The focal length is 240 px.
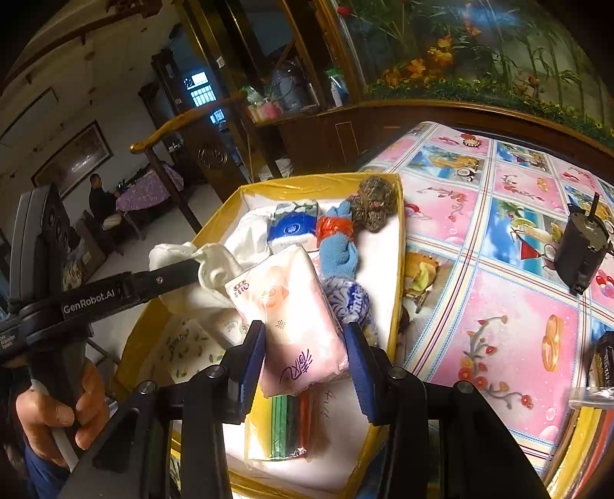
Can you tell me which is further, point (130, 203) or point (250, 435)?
point (130, 203)

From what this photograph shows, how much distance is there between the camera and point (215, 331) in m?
0.189

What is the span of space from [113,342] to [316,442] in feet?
7.311

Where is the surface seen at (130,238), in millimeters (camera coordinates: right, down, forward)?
(-2813, -430, 3071)

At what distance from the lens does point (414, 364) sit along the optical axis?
0.147 meters

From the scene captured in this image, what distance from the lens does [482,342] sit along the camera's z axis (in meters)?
0.135

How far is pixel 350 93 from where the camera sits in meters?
1.134

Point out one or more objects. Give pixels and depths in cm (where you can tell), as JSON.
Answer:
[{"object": "light blue sock", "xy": [340, 253], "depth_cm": 20.7}, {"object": "pink tissue pack", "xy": [294, 315], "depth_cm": 12.3}, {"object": "small black motor", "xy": [585, 245]}, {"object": "tablecloth", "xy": [499, 292], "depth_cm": 15.4}, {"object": "brown knitted ball", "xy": [374, 203], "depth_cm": 23.0}]

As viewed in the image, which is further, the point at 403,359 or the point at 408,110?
the point at 408,110

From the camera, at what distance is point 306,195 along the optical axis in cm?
31.4

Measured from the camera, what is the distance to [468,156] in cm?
33.1

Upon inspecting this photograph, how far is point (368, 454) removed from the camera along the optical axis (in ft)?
0.281

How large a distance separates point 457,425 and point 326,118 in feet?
4.997

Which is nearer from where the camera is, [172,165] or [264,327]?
[264,327]

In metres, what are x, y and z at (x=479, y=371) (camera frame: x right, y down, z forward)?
(0.126, 0.076, 0.121)

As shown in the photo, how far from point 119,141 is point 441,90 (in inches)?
193.92

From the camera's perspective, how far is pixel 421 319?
0.170m

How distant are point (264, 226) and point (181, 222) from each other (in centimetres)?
296.4
